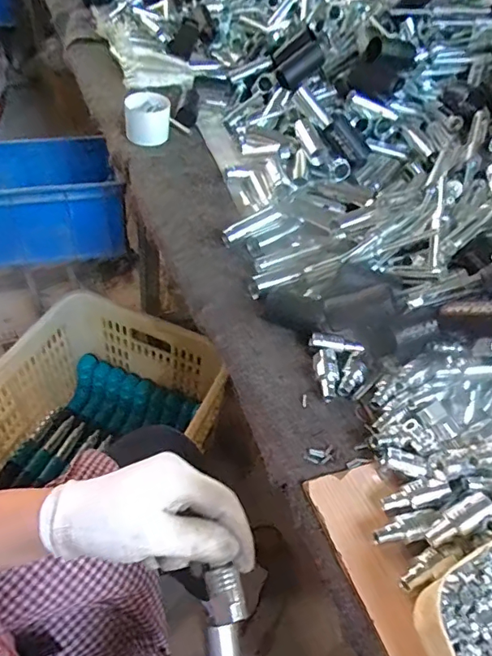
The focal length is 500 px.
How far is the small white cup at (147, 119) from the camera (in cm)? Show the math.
Endpoints: (147, 90), (147, 148)
Real size ≈ 8.5 cm
Size in pixels = 148 − 90 = 58 px
Distance from the camera = focal length × real size / size in pixels = 500 × 8.5 / 58 = 73.3 cm
